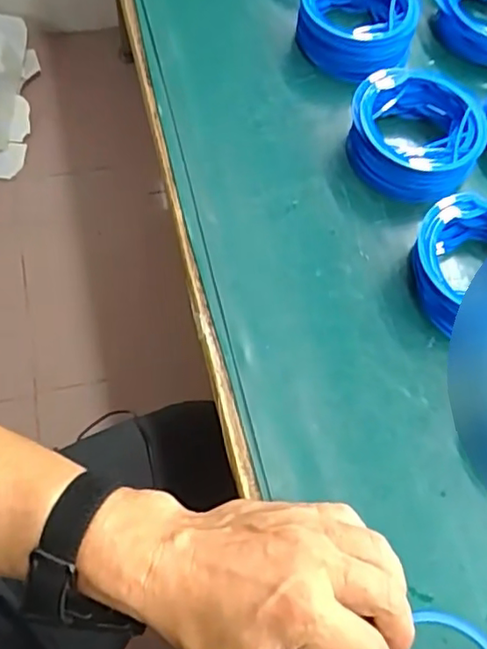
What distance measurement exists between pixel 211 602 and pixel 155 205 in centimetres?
115.4

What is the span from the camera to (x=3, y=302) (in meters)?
1.279

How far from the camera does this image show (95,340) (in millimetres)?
1265

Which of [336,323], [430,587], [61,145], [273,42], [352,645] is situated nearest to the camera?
[352,645]

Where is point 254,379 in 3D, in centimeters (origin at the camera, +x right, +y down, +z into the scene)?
(0.8, 3.6, 39.8)

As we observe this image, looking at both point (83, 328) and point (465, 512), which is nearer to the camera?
point (465, 512)

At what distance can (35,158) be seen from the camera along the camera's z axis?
53.28 inches

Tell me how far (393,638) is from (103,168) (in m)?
1.242

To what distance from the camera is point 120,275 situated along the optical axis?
132.8cm

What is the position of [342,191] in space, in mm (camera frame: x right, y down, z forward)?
(77, -103, 464)

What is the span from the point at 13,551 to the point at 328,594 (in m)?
0.164

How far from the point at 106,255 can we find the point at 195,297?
96.6cm

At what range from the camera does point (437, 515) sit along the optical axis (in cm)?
37.0

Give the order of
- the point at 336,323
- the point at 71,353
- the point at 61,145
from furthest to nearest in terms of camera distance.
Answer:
1. the point at 61,145
2. the point at 71,353
3. the point at 336,323

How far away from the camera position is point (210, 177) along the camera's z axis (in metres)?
0.455

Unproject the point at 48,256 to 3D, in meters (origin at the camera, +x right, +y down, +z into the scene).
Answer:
(-0.420, -0.147, 1.327)

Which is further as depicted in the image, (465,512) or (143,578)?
(465,512)

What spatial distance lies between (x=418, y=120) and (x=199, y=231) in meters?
0.213

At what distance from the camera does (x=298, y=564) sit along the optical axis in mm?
301

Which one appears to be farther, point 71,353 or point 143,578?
point 71,353

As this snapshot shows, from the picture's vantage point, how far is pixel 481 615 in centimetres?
34.7

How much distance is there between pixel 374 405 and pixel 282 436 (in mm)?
63

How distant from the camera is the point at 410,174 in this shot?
0.445 m
